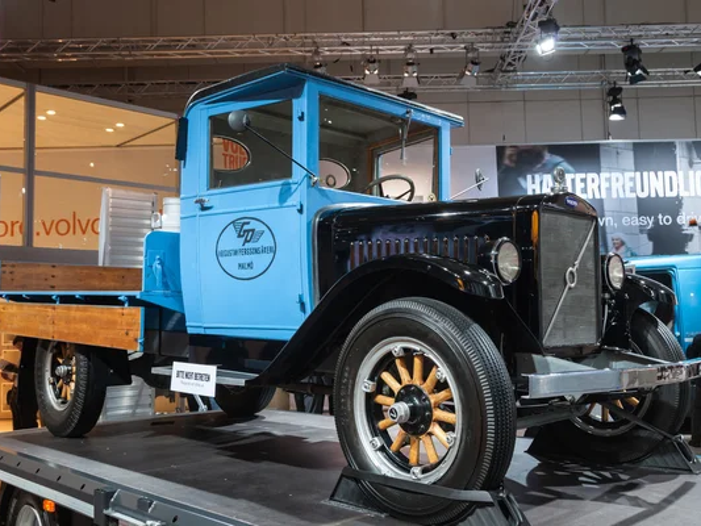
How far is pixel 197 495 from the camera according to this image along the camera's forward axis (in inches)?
105

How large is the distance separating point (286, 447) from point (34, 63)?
1146cm

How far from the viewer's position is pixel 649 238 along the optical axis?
1094 centimetres

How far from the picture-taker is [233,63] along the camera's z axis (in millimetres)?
13171

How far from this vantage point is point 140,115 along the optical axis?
10535mm

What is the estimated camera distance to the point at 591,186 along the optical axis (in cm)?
1098

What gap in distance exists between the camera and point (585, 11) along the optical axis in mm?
11854

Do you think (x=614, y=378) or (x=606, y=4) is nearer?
(x=614, y=378)

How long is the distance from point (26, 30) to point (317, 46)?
5.14 meters

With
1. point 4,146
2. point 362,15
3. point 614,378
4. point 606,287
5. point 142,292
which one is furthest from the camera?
point 362,15

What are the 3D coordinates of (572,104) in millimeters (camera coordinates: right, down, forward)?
(4512, -3217, 13537)

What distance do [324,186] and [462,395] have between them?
1.65 meters

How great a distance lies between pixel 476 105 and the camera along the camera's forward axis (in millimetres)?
13694

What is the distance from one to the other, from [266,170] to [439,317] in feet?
5.28

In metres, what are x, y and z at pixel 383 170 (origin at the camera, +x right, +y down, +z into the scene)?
(0.20, -0.56, 4.01)

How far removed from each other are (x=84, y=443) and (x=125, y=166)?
762 centimetres

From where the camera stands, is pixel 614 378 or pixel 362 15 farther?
pixel 362 15

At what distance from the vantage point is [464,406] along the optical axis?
7.40 ft

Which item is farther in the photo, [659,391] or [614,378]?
[659,391]

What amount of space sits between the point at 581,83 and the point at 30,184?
9.70 meters

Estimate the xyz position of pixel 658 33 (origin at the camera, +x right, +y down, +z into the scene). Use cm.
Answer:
(482, -359, 1042)

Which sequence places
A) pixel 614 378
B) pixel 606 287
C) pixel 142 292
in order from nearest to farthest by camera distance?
1. pixel 614 378
2. pixel 606 287
3. pixel 142 292

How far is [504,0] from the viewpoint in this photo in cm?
1143
